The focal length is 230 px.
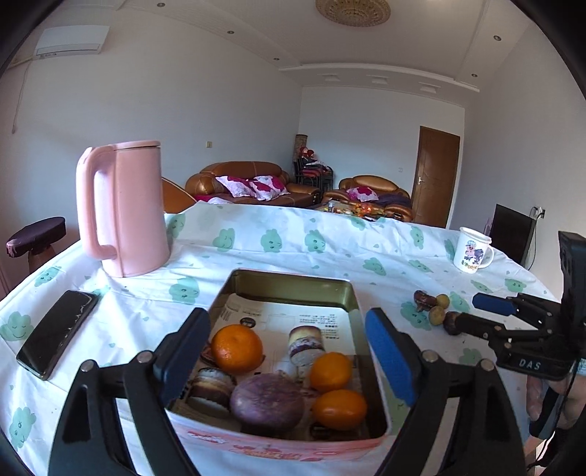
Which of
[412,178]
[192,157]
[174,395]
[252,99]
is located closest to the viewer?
[174,395]

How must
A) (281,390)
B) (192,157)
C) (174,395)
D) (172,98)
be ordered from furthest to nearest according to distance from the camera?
(192,157) > (172,98) > (281,390) > (174,395)

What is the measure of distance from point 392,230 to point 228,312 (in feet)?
1.42

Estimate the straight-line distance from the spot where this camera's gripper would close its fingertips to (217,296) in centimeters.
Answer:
10.9

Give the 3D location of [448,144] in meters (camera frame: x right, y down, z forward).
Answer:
(3.157, -2.070, 3.147)

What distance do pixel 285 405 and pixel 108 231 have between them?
336 millimetres

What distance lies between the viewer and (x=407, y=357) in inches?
2.71

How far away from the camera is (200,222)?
449 mm

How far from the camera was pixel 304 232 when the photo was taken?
48.1cm

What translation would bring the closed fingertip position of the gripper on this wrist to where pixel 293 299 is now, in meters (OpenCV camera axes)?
(0.010, 0.030, 0.161)

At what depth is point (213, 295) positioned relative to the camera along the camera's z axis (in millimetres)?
289

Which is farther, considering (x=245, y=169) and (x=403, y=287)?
(x=245, y=169)

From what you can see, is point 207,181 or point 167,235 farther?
point 207,181

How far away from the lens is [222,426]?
0.13m

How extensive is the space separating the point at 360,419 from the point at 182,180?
9.410 ft

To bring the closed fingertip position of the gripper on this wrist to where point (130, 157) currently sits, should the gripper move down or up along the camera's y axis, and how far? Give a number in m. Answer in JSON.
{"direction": "up", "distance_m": 0.171}

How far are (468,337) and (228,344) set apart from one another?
317mm

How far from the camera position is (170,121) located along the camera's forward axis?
6.623 feet

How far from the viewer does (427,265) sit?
0.44 meters

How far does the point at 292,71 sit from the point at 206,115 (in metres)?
2.20

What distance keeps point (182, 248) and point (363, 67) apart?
4.13m

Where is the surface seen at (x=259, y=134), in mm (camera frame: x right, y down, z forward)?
(-468, -1989, 3458)

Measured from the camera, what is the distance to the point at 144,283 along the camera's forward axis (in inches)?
11.32

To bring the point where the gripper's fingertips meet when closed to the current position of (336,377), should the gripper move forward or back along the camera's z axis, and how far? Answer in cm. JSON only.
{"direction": "forward", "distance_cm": 2.5}

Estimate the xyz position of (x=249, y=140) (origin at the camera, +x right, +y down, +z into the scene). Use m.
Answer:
(-0.599, -1.788, 3.305)

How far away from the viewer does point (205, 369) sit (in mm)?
146

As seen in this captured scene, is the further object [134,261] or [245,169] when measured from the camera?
[245,169]
